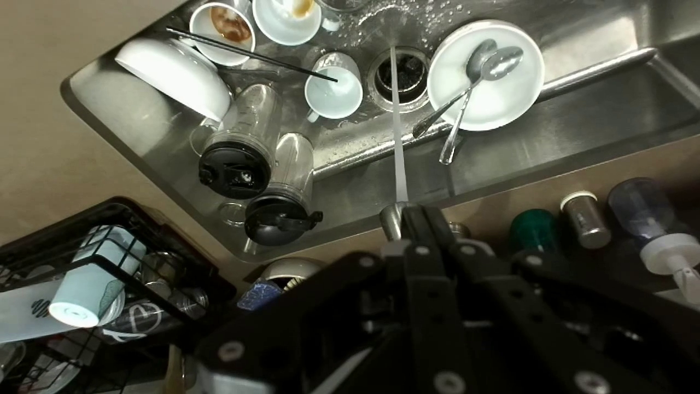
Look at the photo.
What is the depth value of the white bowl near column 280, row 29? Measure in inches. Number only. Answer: 21.2
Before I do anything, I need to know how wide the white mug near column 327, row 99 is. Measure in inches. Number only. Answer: 3.4
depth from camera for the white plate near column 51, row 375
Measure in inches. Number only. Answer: 27.3
